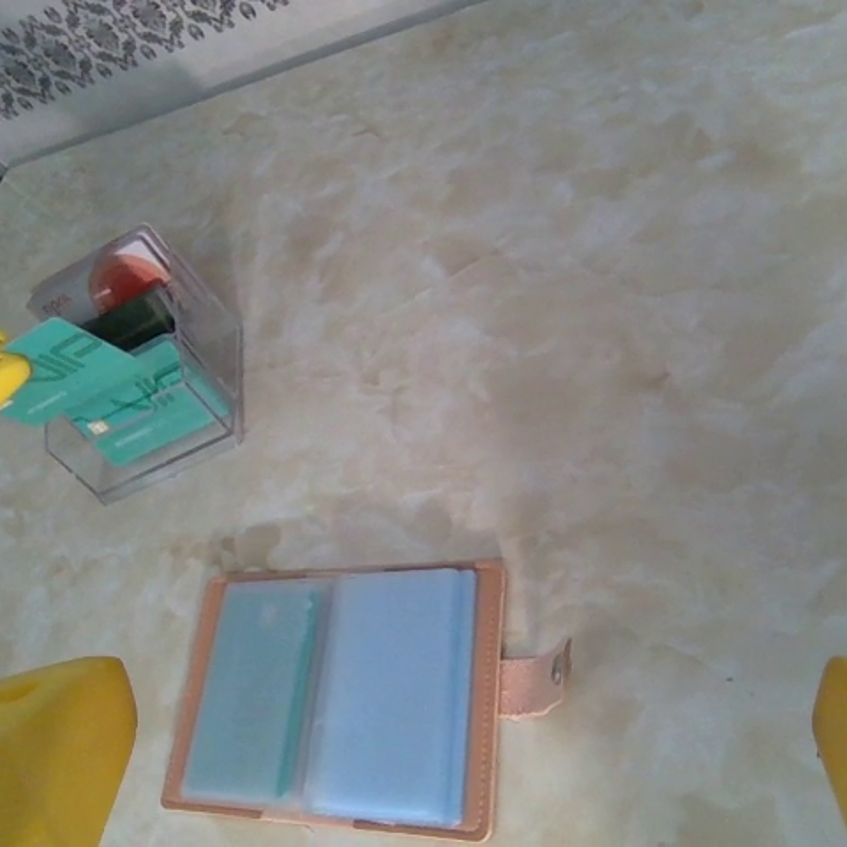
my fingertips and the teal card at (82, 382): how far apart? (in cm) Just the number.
34.8
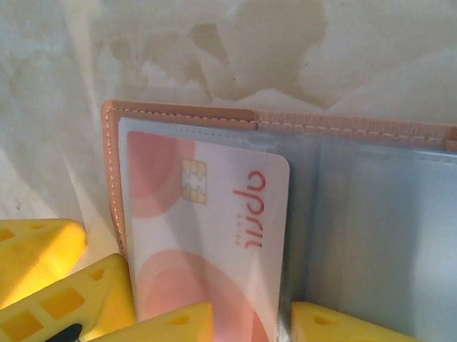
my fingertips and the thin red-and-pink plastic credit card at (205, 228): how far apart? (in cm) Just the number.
2.7
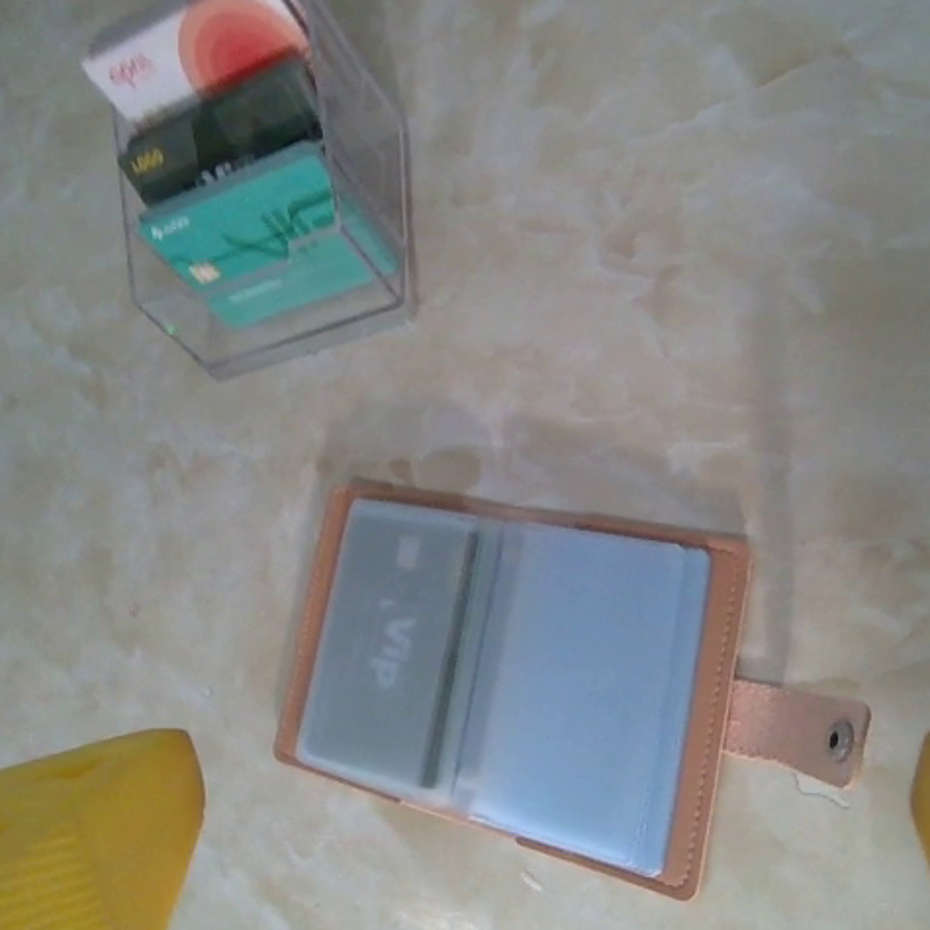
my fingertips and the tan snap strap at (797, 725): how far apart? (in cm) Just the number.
14.0
